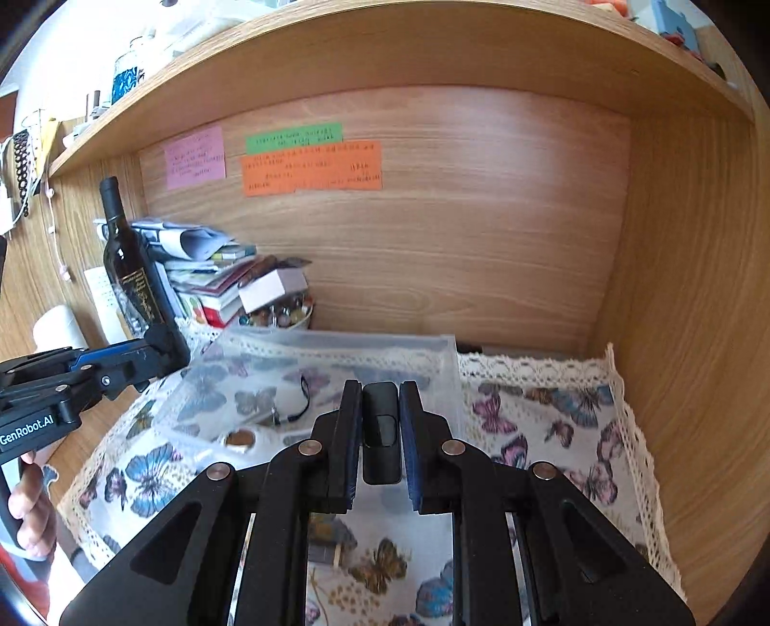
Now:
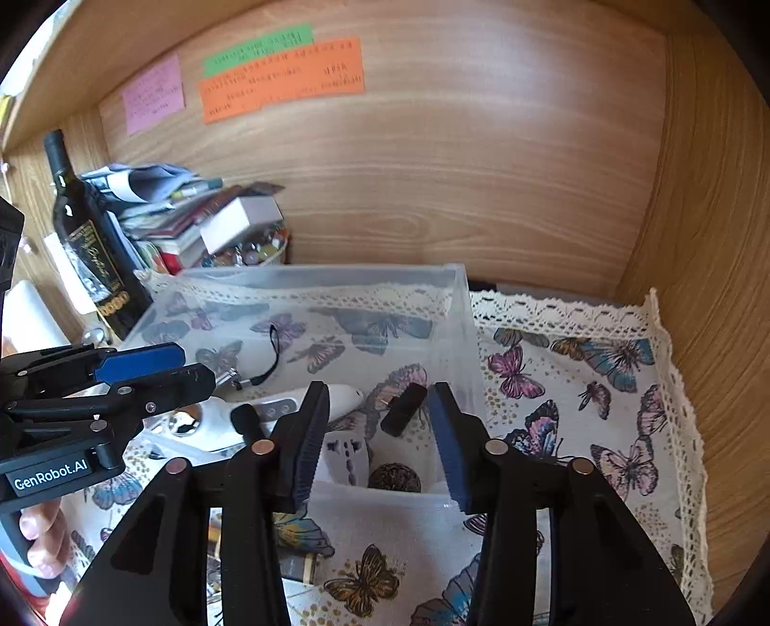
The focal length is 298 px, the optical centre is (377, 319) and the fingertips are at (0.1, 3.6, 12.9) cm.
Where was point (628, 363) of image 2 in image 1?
[590, 405]
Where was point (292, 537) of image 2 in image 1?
[324, 533]
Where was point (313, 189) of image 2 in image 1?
[335, 265]
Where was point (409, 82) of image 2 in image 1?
[417, 183]
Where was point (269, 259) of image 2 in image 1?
[298, 323]
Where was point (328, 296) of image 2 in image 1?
[348, 356]
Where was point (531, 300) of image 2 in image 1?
[508, 359]
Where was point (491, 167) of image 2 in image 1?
[480, 252]
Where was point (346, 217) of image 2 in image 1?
[362, 291]
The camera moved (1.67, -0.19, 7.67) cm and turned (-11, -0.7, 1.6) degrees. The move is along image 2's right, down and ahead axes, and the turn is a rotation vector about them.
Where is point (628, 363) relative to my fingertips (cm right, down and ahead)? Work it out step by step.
Match in image 1: (590, 405)
Lens distortion: too large to triangulate
Estimated depth ≈ 20.1 cm
Right of the camera ≈ 23.4 cm
Down from the camera ≈ 4.2 cm
Offset = (right, down, depth) - fingertips = (23.4, 4.2, 20.1) - (0.1, 3.6, 12.9) = (23.3, 0.6, 7.2) cm
Between the fingers? no
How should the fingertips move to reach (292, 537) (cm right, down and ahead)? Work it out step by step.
Match in image 1: (324, 533)
Lens distortion: noticeable, but triangulation still works here
With the camera's turn undone = (324, 533) rotated by (11, 0.7, -1.6) degrees = (338, 457)
Shift in y = 457 - 537 = -80 px
Pixels from centre = 457 - 319 = 138 px
Depth = (focal length * move down - pixels from centre * move ahead) / shift = (298 * (-0.19) - 138 * 7.67) / (-80) = (-56.62 - 1058.46) / (-80) = -1115.08 / (-80) = 13.9 cm
Right of the camera ≈ -5.2 cm
Down from the camera ≈ 13.2 cm
Offset = (right, down, depth) - fingertips = (-5.2, 13.2, 13.9) - (0.1, 3.6, 12.9) = (-5.3, 9.6, 1.0) cm
Between the fingers? no
